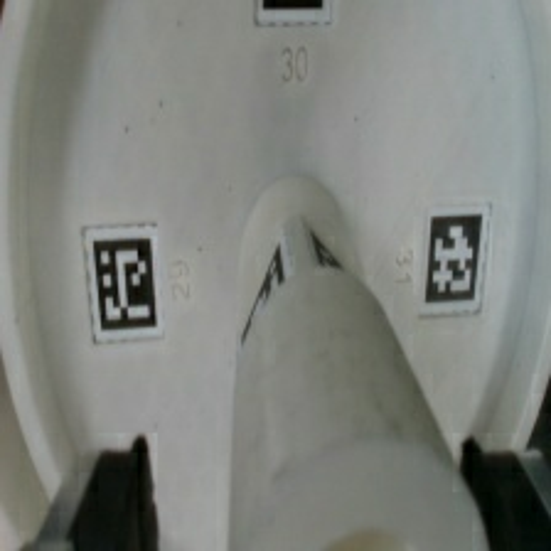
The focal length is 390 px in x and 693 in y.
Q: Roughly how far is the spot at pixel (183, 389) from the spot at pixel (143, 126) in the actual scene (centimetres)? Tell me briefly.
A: Somewhere around 5.9 centimeters.
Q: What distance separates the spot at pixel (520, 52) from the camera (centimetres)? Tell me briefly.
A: Roughly 13.4 centimeters from the viewpoint.
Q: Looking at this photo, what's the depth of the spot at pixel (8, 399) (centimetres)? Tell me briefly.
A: 14.3 centimeters.
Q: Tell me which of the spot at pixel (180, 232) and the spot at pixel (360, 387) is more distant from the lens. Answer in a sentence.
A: The spot at pixel (180, 232) sits farther back.
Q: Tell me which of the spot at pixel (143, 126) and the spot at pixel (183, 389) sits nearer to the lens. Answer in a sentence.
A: The spot at pixel (143, 126) is the nearer one.
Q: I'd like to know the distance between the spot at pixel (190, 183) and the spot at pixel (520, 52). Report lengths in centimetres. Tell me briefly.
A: Somewhere around 11.7 centimeters.
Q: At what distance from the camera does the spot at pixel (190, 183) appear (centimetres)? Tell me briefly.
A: Maybe 13.8 centimeters.
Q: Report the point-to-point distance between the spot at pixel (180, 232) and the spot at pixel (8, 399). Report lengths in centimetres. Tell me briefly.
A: 7.2 centimeters or so.
